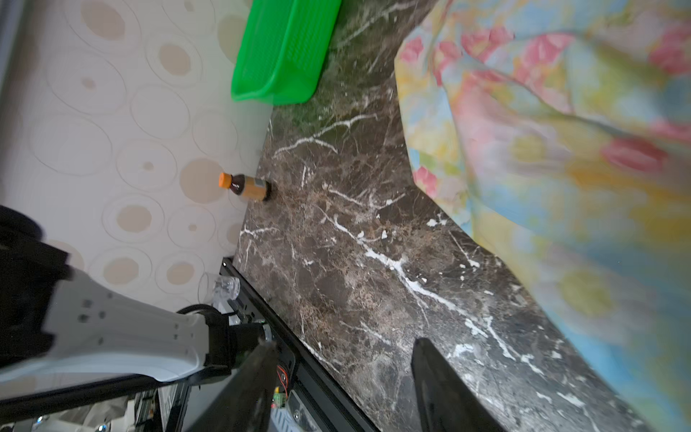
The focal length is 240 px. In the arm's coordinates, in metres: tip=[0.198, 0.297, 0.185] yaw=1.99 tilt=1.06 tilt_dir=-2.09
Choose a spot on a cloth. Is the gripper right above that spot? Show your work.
Cloth: at (545, 90)
Spot straight below the gripper: (487, 321)
Error right in the picture ≈ 0.078 m
Error up in the picture ≈ 0.165 m
Picture right, in the arm's axes = (cos(yaw), sin(yaw)) = (cos(1.99), sin(1.99)) = (-0.407, 0.913)
Picture up, in the arm's axes = (-sin(yaw), cos(yaw)) = (-0.913, -0.407)
Move = error right · picture right + error up · picture up = 0.078 · (-0.407, 0.913) + 0.165 · (-0.913, -0.407) = (-0.182, 0.004) m
Target = tip + move = (0.198, 0.297) + (-0.182, 0.004) = (0.016, 0.301) m
Length of the move = √((-0.182)² + 0.004²) = 0.182 m
Lined up (within 0.02 m)? 0.182 ≥ 0.02, so no
